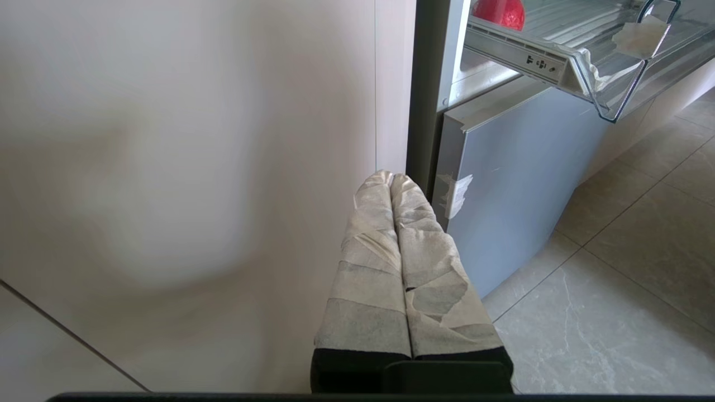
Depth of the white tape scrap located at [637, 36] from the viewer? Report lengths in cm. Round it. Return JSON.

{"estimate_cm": 38}

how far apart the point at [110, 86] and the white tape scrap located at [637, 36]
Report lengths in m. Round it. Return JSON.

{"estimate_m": 0.51}

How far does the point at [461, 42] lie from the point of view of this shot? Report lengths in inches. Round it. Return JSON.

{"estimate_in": 20}

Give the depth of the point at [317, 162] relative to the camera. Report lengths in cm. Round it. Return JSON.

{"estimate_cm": 50}

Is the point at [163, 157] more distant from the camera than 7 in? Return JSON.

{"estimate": true}

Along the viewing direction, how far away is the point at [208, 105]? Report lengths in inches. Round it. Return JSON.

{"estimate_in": 14}

